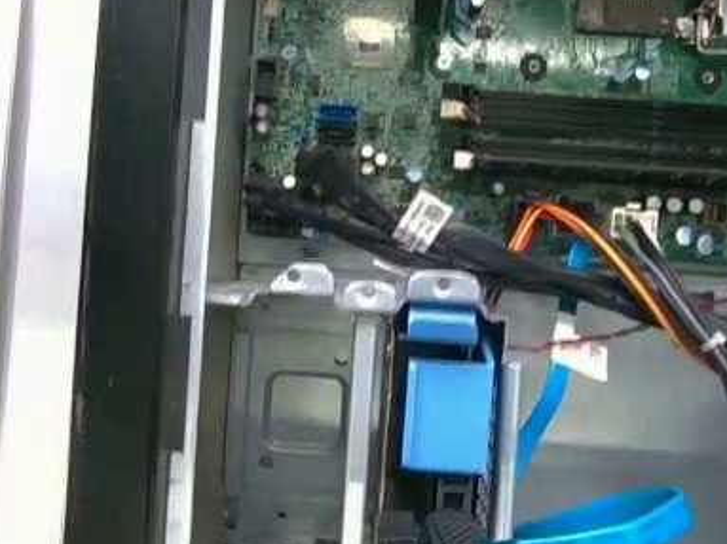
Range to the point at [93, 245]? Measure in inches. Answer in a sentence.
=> The distance from the camera to the point at [93, 245] is 6.6 inches.
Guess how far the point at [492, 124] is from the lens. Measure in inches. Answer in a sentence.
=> The point at [492, 124] lies at roughly 12.2 inches from the camera.
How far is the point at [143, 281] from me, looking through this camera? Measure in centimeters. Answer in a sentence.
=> The camera is separated from the point at [143, 281] by 16.8 centimeters.
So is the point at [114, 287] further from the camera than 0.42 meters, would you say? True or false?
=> False
